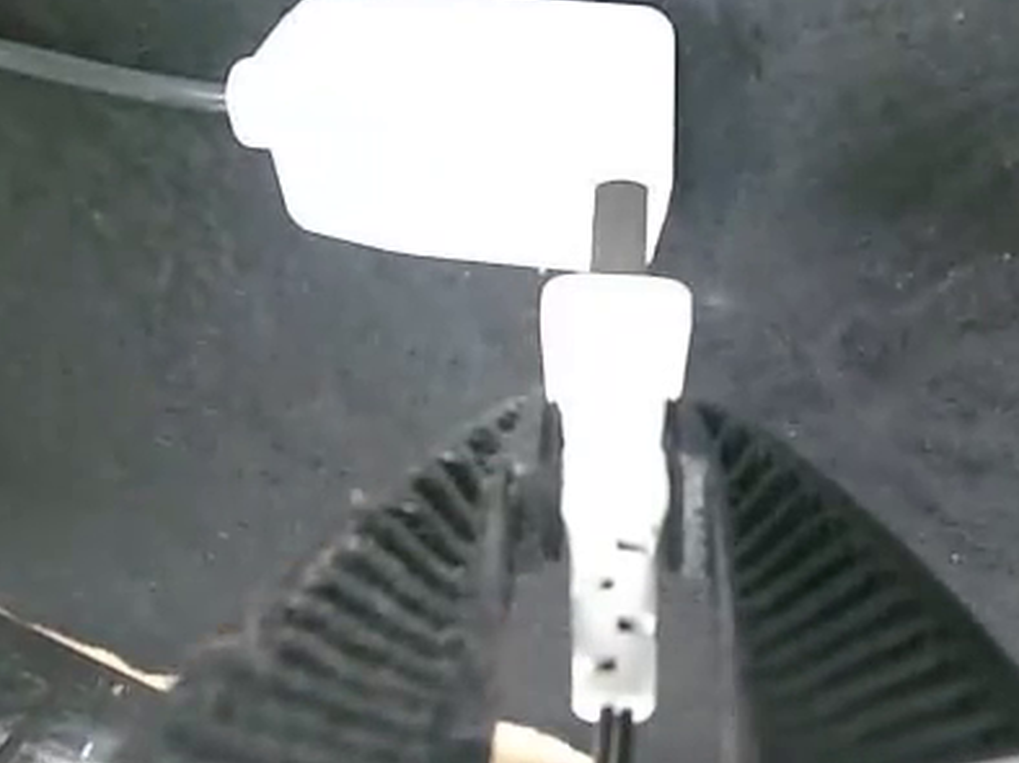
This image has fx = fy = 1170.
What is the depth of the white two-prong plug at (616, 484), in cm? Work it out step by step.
Actual size ≈ 4.8 cm
Edge pixels: (616, 275), (616, 709)
Size in pixels = 709 - 275 = 434 px
Distance = focal length × actual size / size in pixels = 1170 × 4.8 / 434 = 12.9 cm
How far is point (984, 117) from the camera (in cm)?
15.1
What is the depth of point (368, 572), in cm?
10.1
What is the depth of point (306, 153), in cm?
13.7
